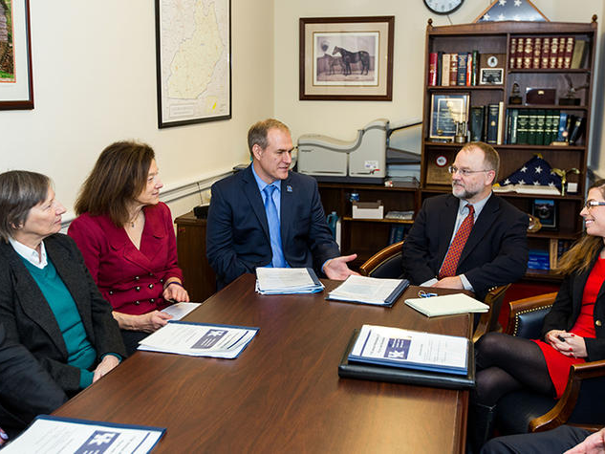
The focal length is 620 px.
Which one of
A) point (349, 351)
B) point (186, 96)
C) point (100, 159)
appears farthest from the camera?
point (186, 96)

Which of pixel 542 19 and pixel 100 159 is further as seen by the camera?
pixel 542 19

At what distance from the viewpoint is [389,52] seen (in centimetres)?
534

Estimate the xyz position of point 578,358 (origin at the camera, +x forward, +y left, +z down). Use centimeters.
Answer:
(231, -104, 50)

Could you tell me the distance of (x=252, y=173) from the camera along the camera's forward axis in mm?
3132

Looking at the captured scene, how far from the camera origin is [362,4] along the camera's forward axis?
535cm

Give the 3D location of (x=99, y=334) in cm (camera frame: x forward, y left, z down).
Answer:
(221, 72, 38)

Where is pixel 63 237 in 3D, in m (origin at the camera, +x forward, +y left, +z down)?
(2.22, 0.85, 0.04)

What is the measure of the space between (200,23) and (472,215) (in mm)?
2235

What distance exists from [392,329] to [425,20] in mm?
4001

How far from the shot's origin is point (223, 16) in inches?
174

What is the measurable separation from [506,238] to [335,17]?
3148 mm

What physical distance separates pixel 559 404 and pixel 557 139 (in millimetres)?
3319

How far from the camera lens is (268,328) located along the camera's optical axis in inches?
76.9

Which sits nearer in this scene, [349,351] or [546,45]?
[349,351]

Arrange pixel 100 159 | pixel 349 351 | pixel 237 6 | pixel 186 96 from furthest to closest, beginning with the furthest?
pixel 237 6, pixel 186 96, pixel 100 159, pixel 349 351

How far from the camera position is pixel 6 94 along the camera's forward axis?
2471 mm

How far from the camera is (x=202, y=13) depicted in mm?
4104

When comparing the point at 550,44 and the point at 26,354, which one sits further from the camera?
the point at 550,44

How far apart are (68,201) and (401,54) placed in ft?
11.2

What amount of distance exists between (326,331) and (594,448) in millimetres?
827

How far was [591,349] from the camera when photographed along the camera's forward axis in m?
2.23

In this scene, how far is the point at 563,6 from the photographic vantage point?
4.96m
